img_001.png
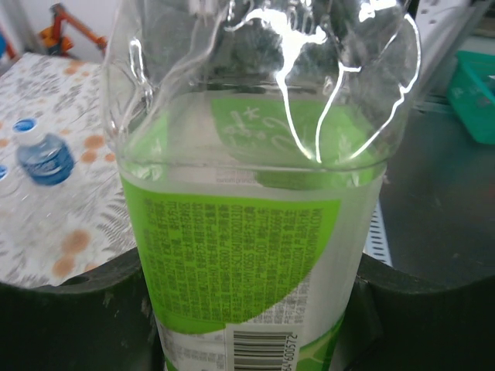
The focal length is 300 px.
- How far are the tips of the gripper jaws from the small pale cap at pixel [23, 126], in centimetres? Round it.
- approximately 38 cm
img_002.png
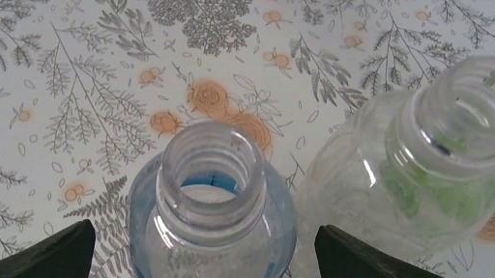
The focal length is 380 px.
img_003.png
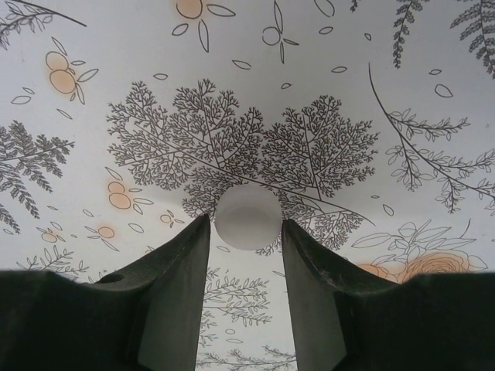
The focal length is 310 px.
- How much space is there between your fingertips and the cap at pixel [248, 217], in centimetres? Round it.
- approximately 1 cm
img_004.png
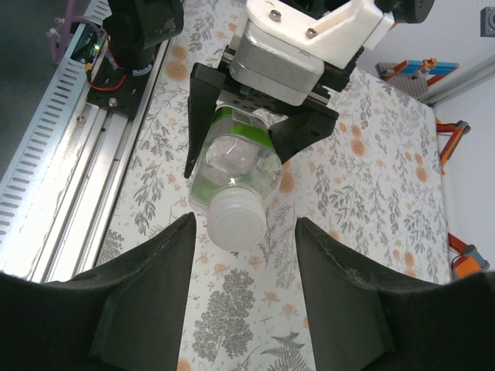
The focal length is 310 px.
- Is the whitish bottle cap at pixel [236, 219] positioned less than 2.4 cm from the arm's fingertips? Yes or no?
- yes
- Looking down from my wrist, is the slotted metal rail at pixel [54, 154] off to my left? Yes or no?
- yes
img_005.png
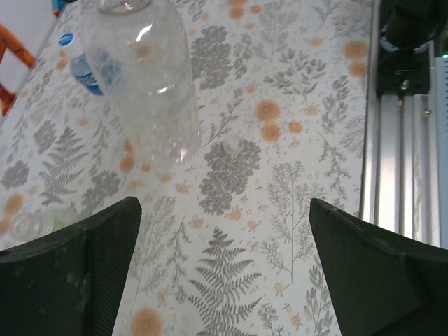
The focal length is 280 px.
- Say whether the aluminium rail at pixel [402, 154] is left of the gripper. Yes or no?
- no
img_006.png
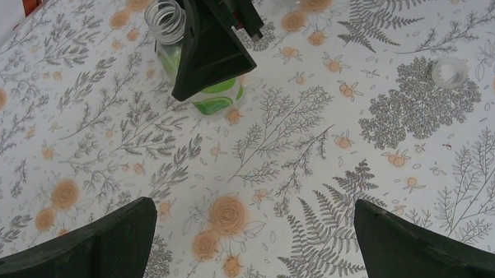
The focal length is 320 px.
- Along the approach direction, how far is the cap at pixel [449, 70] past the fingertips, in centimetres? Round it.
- approximately 23 cm
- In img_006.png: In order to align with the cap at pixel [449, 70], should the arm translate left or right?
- right
